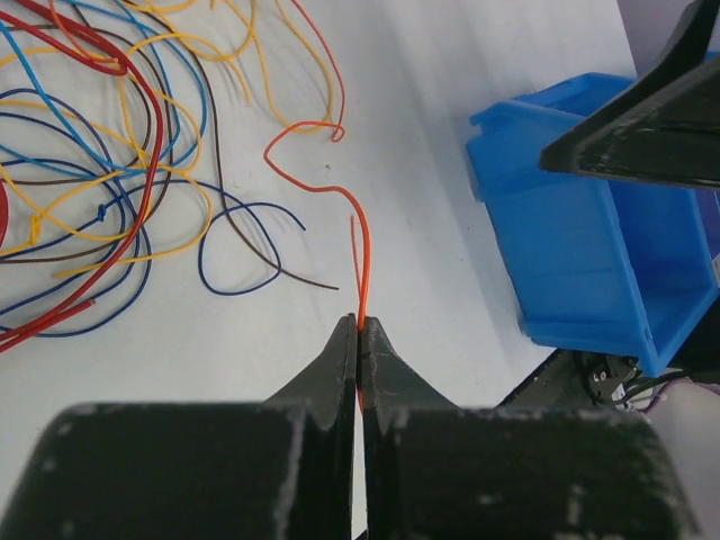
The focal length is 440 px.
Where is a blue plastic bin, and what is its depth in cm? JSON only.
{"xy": [605, 258], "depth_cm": 32.7}
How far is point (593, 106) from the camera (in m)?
0.42
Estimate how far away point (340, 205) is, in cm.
31.8
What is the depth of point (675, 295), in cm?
41.6
